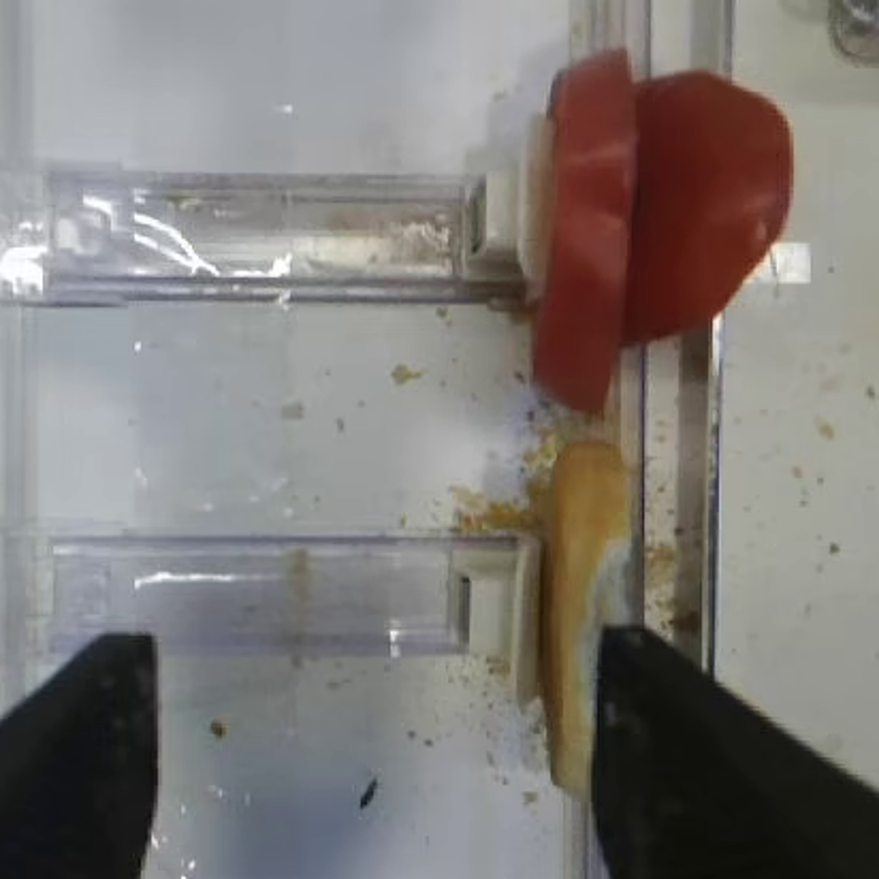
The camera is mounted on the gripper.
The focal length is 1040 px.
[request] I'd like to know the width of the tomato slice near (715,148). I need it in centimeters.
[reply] 3.2
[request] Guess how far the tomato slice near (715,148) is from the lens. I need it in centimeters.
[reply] 23.1
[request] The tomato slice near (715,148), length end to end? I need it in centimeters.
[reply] 5.5
